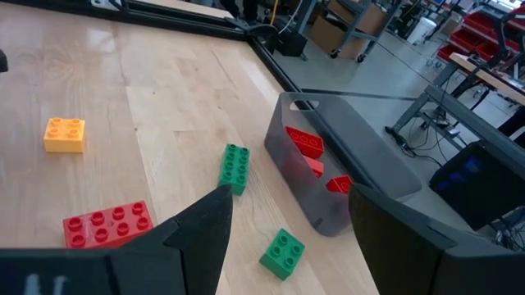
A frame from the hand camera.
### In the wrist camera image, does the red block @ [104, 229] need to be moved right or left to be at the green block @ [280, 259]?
right

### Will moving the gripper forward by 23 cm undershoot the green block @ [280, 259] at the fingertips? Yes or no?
no

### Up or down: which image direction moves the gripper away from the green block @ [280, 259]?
up

